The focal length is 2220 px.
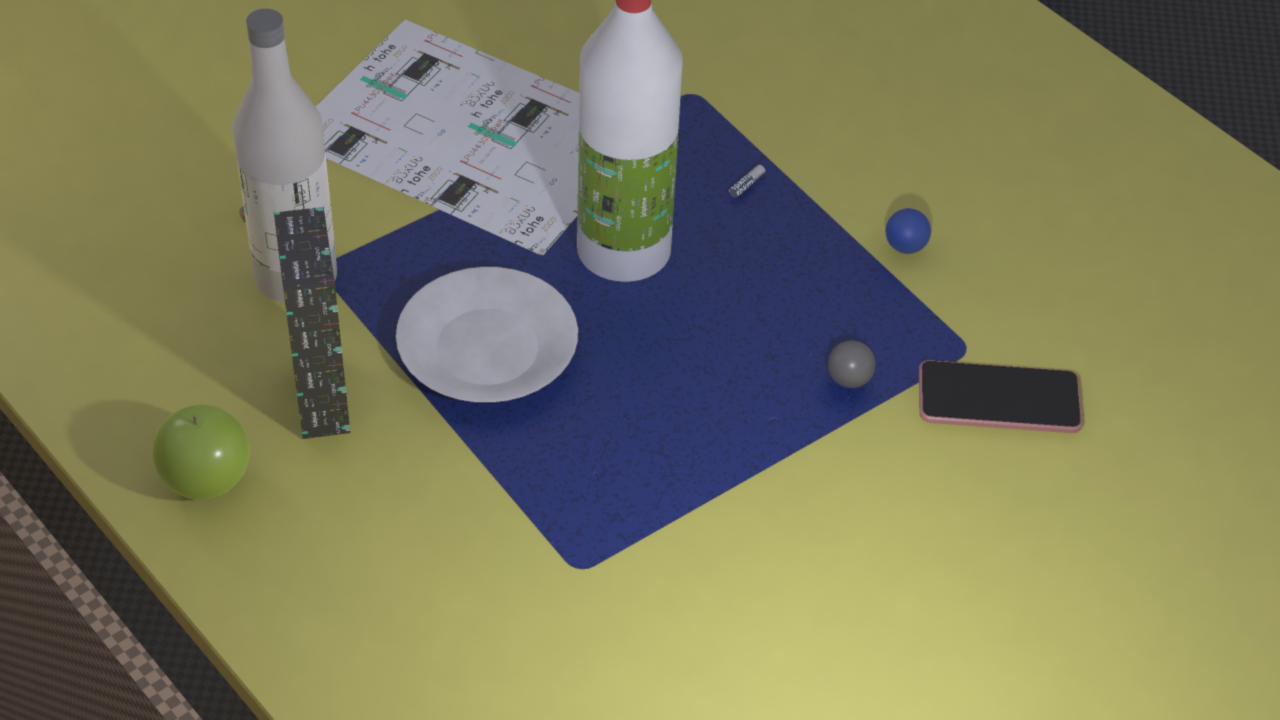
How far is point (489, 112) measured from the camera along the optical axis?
2197 mm

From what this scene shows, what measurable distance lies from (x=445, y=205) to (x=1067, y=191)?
1.967 feet

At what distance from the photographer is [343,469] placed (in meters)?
1.899

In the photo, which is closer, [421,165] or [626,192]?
[626,192]

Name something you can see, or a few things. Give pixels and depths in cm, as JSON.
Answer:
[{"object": "phone", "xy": [1000, 396], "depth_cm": 196.5}]

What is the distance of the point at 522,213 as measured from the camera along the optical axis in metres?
2.106

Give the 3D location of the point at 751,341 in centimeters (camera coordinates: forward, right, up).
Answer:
(200.9, 10.1, 1.7)

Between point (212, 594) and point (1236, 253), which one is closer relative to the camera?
point (212, 594)

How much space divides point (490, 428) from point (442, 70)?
0.468 metres

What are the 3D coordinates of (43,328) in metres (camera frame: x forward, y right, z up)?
(1.993, -0.535, 0.028)

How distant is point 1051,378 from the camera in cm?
198.1

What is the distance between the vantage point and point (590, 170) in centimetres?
196.6

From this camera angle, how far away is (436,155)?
2154 mm

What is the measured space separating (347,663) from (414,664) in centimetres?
5.3

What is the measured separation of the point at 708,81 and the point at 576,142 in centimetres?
16.2

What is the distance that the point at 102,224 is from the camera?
2.081m

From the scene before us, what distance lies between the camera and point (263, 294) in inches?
79.88

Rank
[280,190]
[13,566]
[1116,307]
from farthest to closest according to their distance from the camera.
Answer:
[1116,307]
[280,190]
[13,566]
